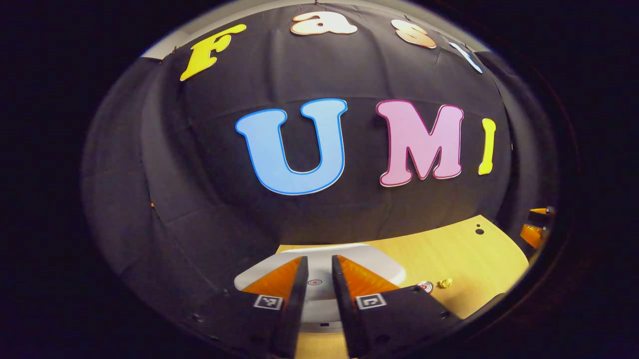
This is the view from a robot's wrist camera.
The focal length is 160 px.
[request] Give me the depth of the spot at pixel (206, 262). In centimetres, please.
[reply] Maybe 54.1 cm.
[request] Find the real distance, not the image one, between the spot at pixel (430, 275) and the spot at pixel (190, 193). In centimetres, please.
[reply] 99.1 cm
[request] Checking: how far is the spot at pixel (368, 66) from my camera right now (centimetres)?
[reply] 32.9 cm from the camera.
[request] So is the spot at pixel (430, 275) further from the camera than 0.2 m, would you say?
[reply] Yes.
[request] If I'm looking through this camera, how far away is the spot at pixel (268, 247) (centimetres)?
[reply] The spot at pixel (268, 247) sits about 66.3 cm away.
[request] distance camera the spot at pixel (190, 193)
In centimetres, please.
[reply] That's 50.0 cm.
